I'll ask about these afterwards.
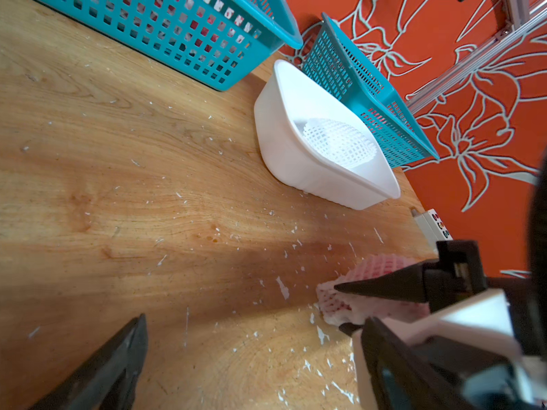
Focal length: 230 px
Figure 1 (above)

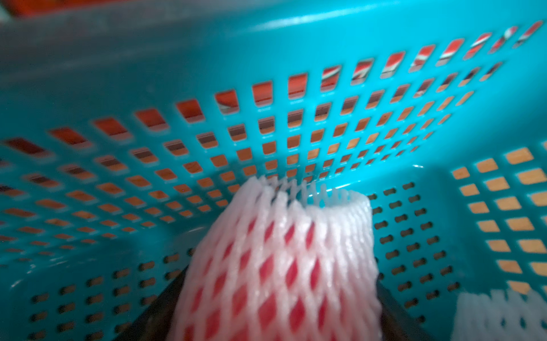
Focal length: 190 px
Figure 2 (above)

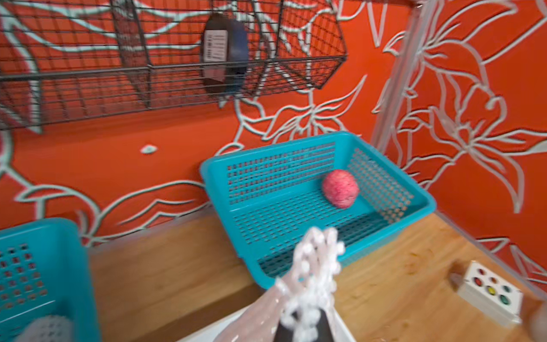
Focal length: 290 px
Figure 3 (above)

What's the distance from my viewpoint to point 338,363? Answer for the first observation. 21.6 centimetres
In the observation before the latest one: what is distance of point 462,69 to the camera 7.2 centimetres
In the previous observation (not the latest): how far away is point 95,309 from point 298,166 14.2 centimetres
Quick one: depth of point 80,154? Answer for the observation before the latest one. 5.6 centimetres
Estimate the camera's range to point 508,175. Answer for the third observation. 54.7 centimetres
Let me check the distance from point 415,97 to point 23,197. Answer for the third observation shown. 76.9 centimetres
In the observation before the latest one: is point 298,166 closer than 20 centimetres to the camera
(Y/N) Y
